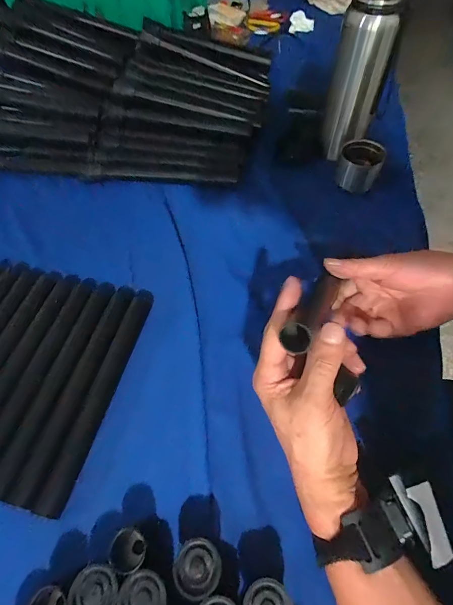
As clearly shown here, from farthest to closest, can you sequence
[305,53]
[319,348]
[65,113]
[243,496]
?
[305,53]
[65,113]
[243,496]
[319,348]

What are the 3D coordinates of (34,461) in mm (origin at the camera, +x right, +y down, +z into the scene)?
(-187, 155, 325)

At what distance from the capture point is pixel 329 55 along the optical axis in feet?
2.49

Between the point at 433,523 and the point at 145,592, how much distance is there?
21.7cm

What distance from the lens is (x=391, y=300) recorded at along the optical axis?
0.34 m

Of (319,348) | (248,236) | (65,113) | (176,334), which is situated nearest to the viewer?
(319,348)

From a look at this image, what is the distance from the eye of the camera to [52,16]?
0.63 m

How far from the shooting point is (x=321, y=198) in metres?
0.49

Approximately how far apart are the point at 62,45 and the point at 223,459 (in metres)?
0.75

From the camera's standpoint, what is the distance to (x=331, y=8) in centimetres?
90.4

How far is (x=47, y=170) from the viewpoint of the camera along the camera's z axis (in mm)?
567

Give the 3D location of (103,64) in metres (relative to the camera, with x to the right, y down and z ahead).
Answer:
(-0.222, -0.429, 0.602)

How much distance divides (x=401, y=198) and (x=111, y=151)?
472mm

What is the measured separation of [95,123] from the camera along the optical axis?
56.4 centimetres

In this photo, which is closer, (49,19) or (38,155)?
(38,155)

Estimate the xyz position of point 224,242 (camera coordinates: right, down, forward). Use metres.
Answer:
(-0.002, -0.084, 0.466)

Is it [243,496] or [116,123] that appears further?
[116,123]

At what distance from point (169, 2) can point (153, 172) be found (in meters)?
0.46

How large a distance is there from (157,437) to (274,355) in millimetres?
159

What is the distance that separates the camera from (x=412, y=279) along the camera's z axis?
0.31 meters

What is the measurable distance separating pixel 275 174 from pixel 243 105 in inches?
6.30

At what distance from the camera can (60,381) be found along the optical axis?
1.265 ft

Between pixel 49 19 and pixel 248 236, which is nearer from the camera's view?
pixel 248 236
